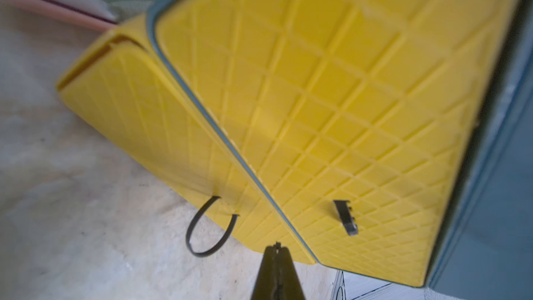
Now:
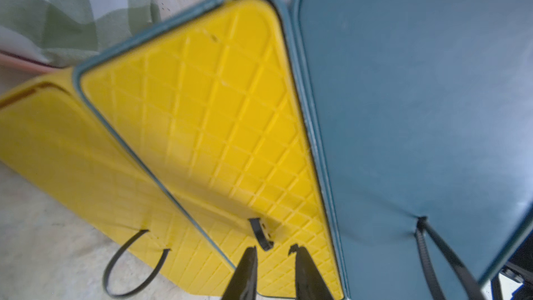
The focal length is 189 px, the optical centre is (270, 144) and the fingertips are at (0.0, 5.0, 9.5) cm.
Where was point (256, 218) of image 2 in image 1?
[343, 200]
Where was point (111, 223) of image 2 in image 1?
[187, 187]
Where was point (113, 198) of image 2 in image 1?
[188, 166]
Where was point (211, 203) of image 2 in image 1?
[293, 180]
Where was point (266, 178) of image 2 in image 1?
[379, 158]
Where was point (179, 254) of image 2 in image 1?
[247, 220]
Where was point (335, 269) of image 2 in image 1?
[427, 261]
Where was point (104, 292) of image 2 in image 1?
[185, 244]
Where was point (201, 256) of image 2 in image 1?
[268, 225]
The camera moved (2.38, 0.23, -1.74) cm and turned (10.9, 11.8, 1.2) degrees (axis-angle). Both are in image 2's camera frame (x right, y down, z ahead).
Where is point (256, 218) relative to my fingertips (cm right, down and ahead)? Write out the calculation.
Same point in image 1: (343, 200)
Lens distortion: small
Without the rotation = (343, 200) rotated by (-10.9, -11.8, -1.2) degrees = (306, 236)
Disparity in x = 306 − 256 = 50 px
Pixels from centre = 306 − 270 = 36 px
Depth = (focal length × move right − pixels from centre × move ahead) ÷ disparity = (189 × 2.38 − 36 × (-1.74)) ÷ 50 = (449.82 − (-62.64)) ÷ 50 = 512.46 ÷ 50 = 10.2 cm
Right of the camera ≈ -0.8 cm
Down from the camera ≈ 3.8 cm
From the fingertips = (right, down, depth) − fingertips = (-0.8, 3.8, 10.2) − (0.0, 5.0, 9.5) = (-0.8, -1.2, 0.7) cm
Between the fingers? maybe
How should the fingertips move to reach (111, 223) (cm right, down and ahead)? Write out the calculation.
Same point in image 1: (187, 187)
Lens distortion: small
Without the rotation = (187, 187) rotated by (-10.9, -11.8, -1.2) degrees = (128, 238)
Disparity in x = 128 − 111 = 17 px
Pixels from centre = 128 − 270 = -142 px
Depth = (focal length × move right − pixels from centre × move ahead) ÷ disparity = (189 × 2.38 − (-142) × (-1.74)) ÷ 17 = (449.82 − 247.08) ÷ 17 = 202.74 ÷ 17 = 11.9 cm
Right of the camera ≈ -10.1 cm
Down from the camera ≈ 4.7 cm
From the fingertips = (right, down, depth) − fingertips = (-10.1, 4.7, 11.9) − (0.0, 5.0, 9.5) = (-10.1, -0.3, 2.4) cm
Between the fingers? no
